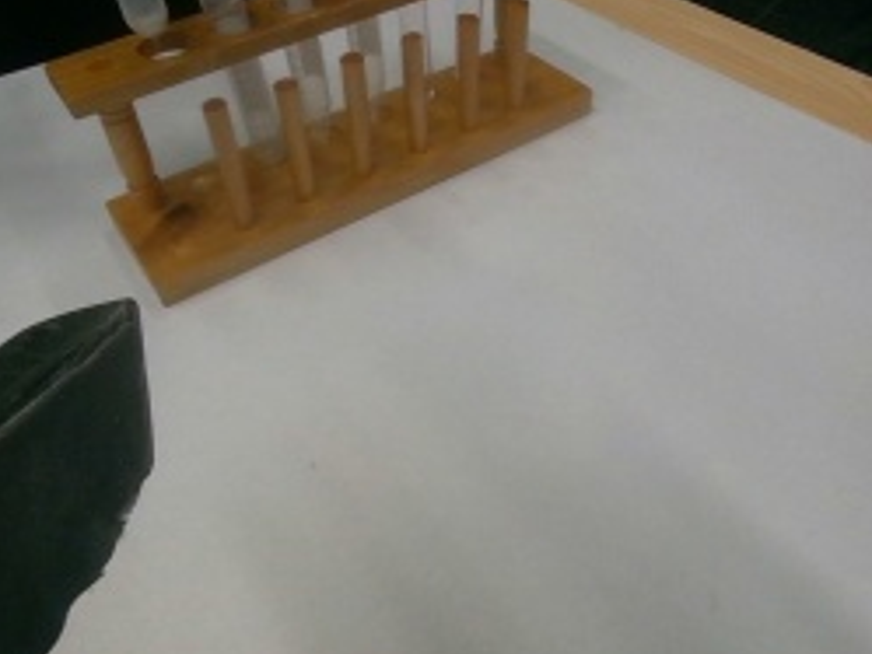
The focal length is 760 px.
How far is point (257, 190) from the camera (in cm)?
34.7
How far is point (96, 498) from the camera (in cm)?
7.7
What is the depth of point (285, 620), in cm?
22.2
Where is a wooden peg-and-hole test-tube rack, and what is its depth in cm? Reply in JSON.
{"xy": [211, 218], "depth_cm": 33.6}
